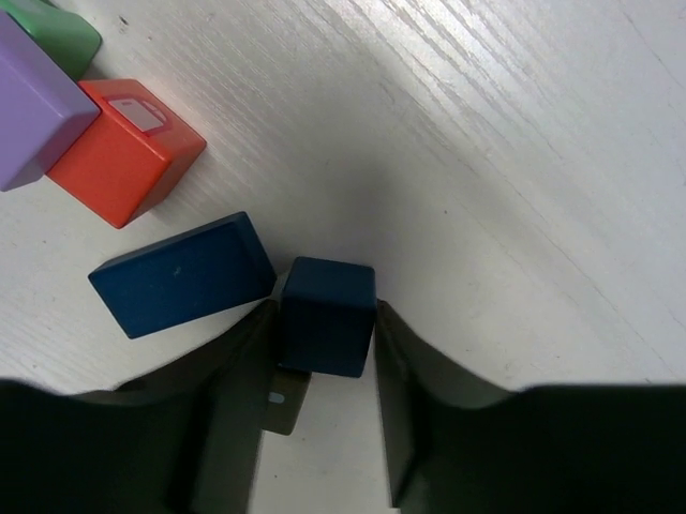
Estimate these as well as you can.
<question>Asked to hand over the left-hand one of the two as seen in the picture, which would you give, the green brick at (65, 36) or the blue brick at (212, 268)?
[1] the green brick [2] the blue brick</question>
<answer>1</answer>
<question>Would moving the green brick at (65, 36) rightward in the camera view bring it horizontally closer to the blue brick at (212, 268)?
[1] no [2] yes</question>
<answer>2</answer>
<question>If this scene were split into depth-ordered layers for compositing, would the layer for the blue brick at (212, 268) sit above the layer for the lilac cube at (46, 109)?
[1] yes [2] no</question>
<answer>2</answer>
